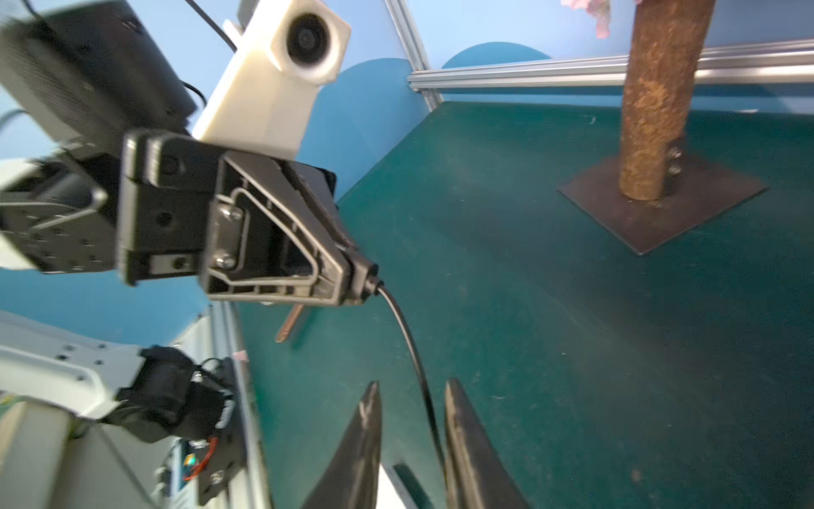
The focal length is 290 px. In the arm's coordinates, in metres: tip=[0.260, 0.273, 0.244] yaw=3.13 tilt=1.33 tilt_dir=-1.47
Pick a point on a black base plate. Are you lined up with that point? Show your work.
Black base plate: pixel (708, 189)
Going straight down, the gripper lands at: (527, 508)
Offset right in the picture ~ 0.277 m
Offset up in the picture ~ 0.242 m
Picture right, in the arm's axes = (cos(yaw), sin(yaw)) = (cos(3.13), sin(3.13)) = (-1.000, 0.012)
Picture up, in the arm's axes = (-sin(yaw), cos(yaw)) = (-0.012, -1.000)
Move = offset right * picture right + offset up * picture up = 0.277 * (-1.000, 0.012) + 0.242 * (-0.012, -1.000) = (-0.280, -0.239) m
Target = tip + move = (0.260, 0.273) + (-0.280, -0.239) = (-0.020, 0.034) m
Length of the move = sqrt((-0.280)**2 + (-0.239)**2) = 0.368 m
Lined up (within 0.02 m)? 0.368 >= 0.02, so no
